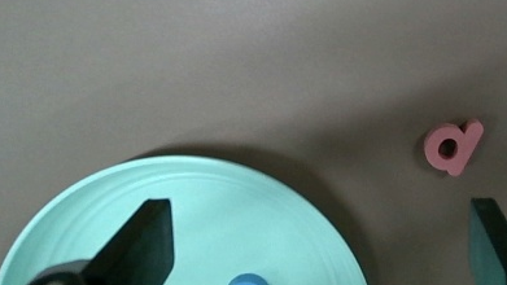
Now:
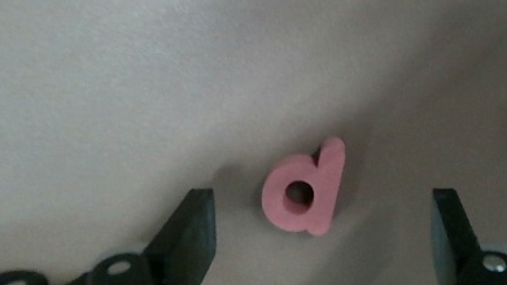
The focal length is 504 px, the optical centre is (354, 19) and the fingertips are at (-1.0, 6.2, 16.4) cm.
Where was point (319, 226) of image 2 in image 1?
[455, 170]
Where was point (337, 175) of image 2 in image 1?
[475, 142]
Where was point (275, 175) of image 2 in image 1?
[437, 132]
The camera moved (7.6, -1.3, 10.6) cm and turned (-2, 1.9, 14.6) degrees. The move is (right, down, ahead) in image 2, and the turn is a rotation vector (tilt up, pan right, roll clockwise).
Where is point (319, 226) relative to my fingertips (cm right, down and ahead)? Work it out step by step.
In image 1: (455, 170)
Lens distortion: small
Without the rotation = (455, 170) rotated by (2, -1.9, -14.6) degrees = (469, 123)
Shift in x = 469 - 319 = 150 px
Pixels from centre = 469 - 354 = 115 px
Depth = (focal length * move right - pixels from centre * move ahead) / shift = (504 * 7.6 - 115 * 10.6) / 150 = (3830.4 - 1219) / 150 = 2611.4 / 150 = 17.4 cm
Right of the camera = (x - centre x) * depth / focal length = (319 - 354) * 17.4 / 504 = -1.2 cm
Down from the camera = (y - centre y) * depth / focal length = (226 - 19) * 17.4 / 504 = 7.1 cm
From the fingertips = (right, down, depth) - fingertips = (-1.2, 7.1, 17.4) - (-1.0, 6.2, 16.4) = (-0.2, 0.9, 1.0) cm
Between the fingers? maybe
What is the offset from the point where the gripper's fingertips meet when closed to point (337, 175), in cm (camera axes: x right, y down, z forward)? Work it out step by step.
In image 1: (475, 142)
Lens distortion: small
Without the rotation = (475, 142) rotated by (2, -1.9, -14.6) degrees = (481, 91)
Shift in x = 481 - 337 = 144 px
Pixels from centre = 481 - 354 = 127 px
Depth = (focal length * move right - pixels from centre * move ahead) / shift = (504 * 7.6 - 127 * 10.6) / 144 = (3830.4 - 1346.2) / 144 = 2484.2 / 144 = 17.3 cm
Right of the camera = (x - centre x) * depth / focal length = (337 - 354) * 17.3 / 504 = -0.6 cm
Down from the camera = (y - centre y) * depth / focal length = (175 - 19) * 17.3 / 504 = 5.4 cm
From the fingertips = (right, down, depth) - fingertips = (-0.6, 5.4, 17.3) - (-1.0, 6.2, 16.4) = (0.4, -0.8, 0.9) cm
Between the fingers? maybe
